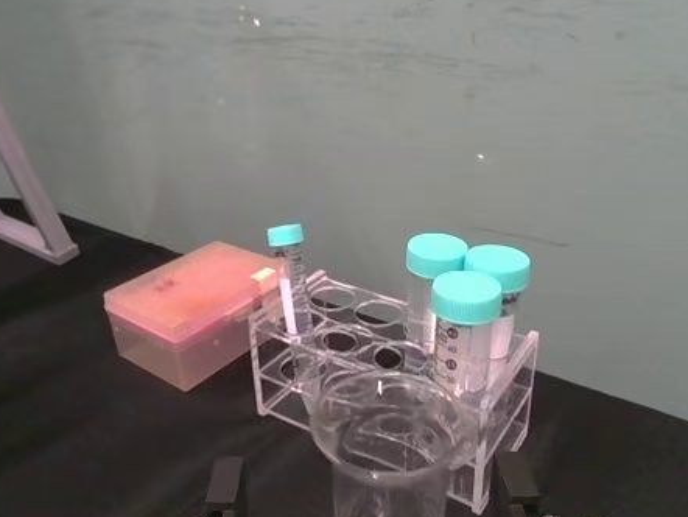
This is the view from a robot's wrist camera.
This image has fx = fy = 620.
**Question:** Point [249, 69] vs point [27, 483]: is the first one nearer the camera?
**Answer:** Nope.

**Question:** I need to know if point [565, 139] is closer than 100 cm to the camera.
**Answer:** Yep.

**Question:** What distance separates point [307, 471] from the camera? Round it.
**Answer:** Approx. 37 cm.

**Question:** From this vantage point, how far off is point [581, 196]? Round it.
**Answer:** Approx. 66 cm.

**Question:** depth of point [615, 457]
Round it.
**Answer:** Approx. 37 cm.

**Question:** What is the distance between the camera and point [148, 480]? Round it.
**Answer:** Approx. 36 cm.

